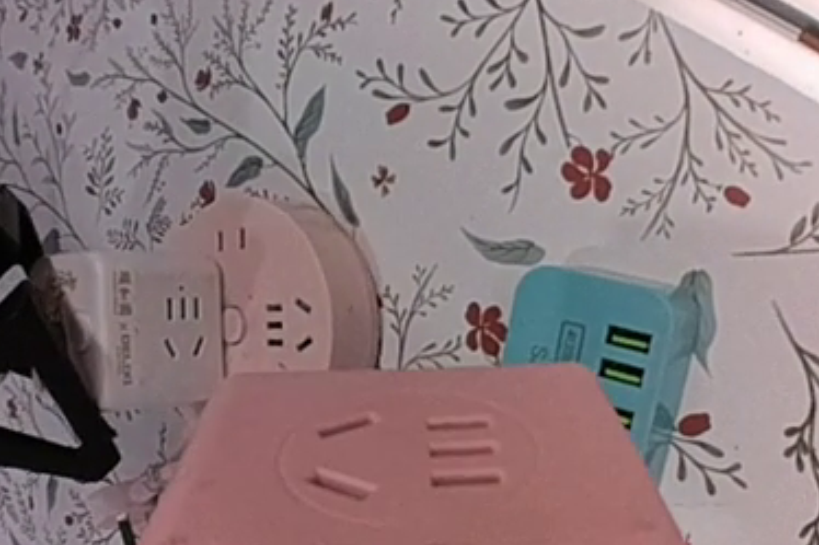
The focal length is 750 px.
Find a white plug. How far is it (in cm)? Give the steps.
Pixel: (136, 311)
Endpoints: (128, 254), (128, 408)
Size in the image = 408 − 254 = 154 px
Real size ≈ 5.5 cm
Depth = focal length × real size ÷ size in the image = 750 × 5.5 ÷ 154 = 26.8 cm
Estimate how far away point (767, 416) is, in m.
0.200
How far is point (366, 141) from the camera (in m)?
0.285
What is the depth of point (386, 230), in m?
0.278
